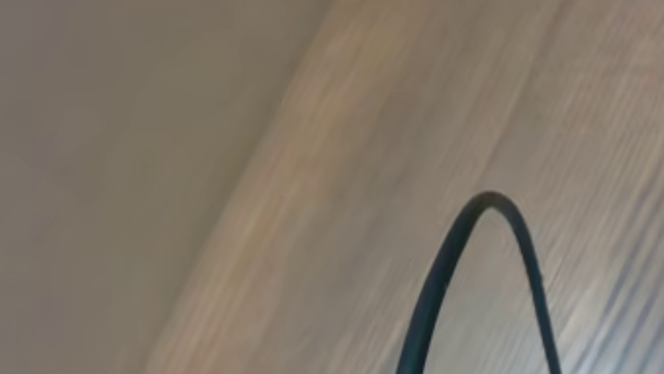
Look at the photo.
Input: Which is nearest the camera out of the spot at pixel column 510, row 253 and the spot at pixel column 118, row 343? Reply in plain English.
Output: The spot at pixel column 510, row 253, I think.
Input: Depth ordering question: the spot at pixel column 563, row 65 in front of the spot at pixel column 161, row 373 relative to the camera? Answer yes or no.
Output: yes
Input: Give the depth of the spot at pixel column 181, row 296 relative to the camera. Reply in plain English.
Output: Somewhere near 0.435 m.
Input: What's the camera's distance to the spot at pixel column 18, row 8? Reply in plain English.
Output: Maybe 0.329 m.
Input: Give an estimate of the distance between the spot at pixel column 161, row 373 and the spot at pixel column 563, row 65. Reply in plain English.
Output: Around 0.312 m, point to point.
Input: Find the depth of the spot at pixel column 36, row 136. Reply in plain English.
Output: The spot at pixel column 36, row 136 sits about 0.351 m away.
